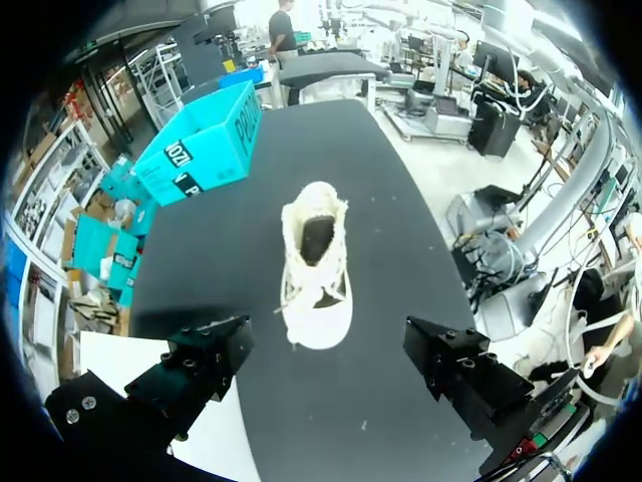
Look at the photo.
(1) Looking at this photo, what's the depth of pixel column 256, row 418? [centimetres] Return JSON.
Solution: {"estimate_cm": 21.9}
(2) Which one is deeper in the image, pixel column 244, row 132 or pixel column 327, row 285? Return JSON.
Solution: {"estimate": "pixel column 244, row 132"}
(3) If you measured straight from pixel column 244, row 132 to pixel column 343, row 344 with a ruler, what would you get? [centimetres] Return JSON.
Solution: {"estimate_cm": 51.7}
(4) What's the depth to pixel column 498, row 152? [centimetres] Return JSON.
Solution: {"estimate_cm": 153.1}
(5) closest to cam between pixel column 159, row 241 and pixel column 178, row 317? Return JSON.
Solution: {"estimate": "pixel column 178, row 317"}
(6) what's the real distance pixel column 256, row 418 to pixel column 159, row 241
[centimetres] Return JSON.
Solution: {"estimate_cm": 43.1}
